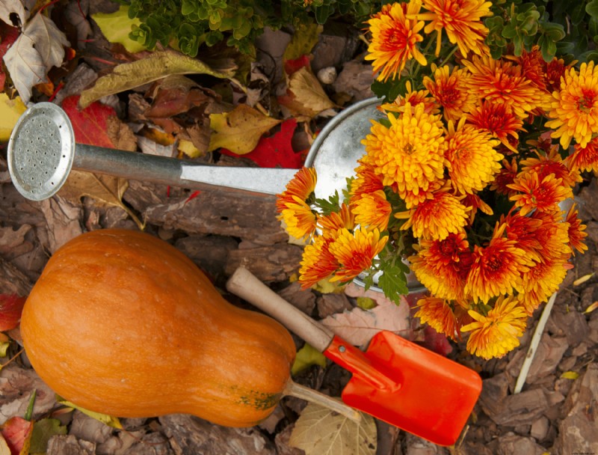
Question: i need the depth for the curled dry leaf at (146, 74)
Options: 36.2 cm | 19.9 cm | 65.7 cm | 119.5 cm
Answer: 65.7 cm

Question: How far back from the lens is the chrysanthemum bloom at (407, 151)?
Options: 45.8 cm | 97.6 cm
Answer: 45.8 cm

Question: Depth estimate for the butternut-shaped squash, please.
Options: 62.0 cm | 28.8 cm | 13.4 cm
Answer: 62.0 cm

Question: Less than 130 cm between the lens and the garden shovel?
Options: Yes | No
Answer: Yes

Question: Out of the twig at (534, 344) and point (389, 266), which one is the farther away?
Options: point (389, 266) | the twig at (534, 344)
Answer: the twig at (534, 344)

